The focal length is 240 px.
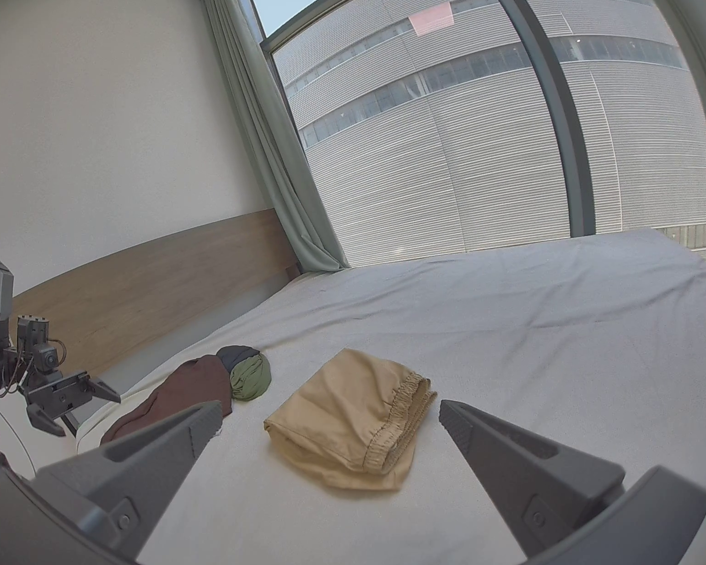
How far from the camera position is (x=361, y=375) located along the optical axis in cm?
41.4

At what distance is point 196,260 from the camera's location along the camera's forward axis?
964mm

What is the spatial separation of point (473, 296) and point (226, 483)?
2.401ft

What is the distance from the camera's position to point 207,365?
1.846ft

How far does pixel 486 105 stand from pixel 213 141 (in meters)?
1.464

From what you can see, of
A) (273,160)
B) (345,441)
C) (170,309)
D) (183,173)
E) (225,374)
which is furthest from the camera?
(273,160)

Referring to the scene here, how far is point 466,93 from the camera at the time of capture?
35.80 inches

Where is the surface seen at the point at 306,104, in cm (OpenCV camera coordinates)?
(-25.9, -107.6, 121.1)

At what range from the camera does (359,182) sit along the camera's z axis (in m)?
1.275

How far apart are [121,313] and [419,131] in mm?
1562

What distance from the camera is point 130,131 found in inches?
27.72

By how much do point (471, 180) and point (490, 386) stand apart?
104.6 cm

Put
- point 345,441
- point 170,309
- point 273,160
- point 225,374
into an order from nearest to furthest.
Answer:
point 345,441 → point 225,374 → point 170,309 → point 273,160

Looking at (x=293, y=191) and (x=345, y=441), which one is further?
(x=293, y=191)

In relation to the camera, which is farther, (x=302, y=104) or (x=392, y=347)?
(x=302, y=104)

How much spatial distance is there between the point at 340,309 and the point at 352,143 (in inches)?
37.12

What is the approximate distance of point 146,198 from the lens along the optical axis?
2.599ft

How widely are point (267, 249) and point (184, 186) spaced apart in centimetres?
58.4

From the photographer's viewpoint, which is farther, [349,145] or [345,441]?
[349,145]

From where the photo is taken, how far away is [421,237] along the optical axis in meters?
1.268

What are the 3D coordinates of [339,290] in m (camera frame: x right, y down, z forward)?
(-0.058, 0.034, 1.039)

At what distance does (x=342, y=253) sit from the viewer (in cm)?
141.8

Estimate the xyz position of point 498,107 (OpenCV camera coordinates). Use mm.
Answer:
(712, -820, 882)
